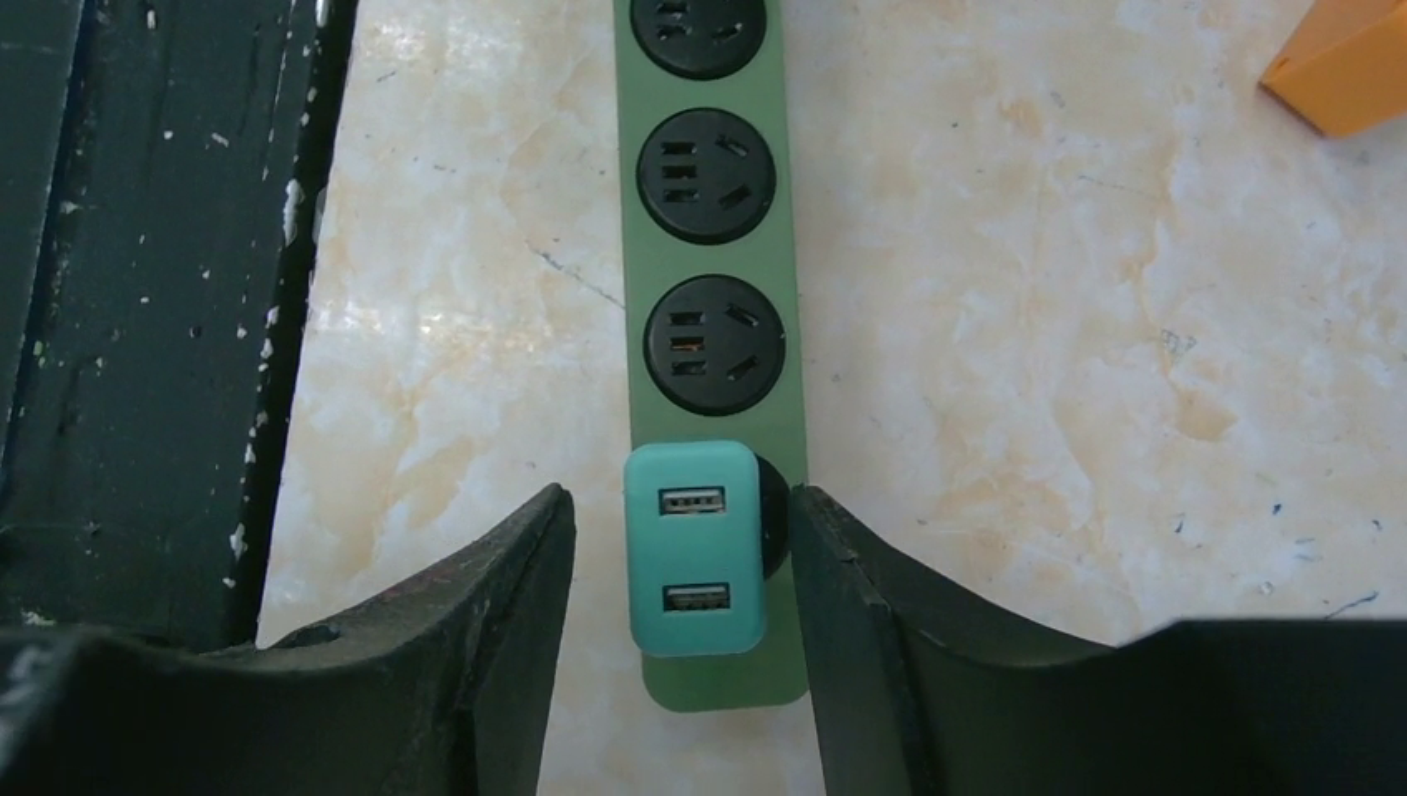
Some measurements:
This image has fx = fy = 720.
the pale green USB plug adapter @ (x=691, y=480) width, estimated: 2.5 cm
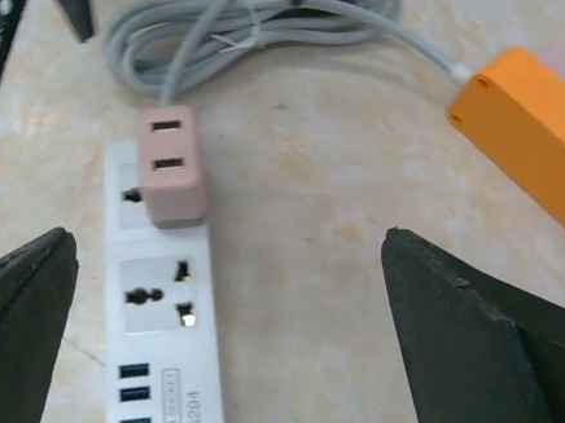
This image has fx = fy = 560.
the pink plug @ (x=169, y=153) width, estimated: 2.5 cm
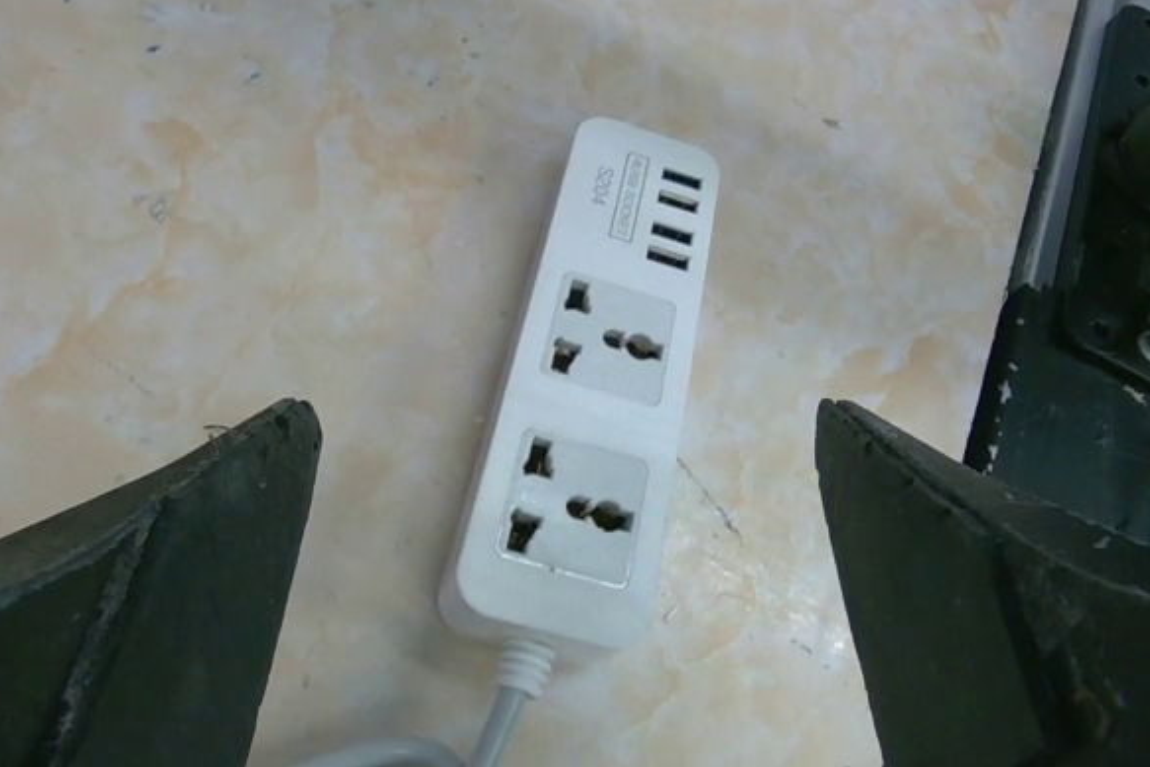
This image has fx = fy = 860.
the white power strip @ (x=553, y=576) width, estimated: 4.8 cm
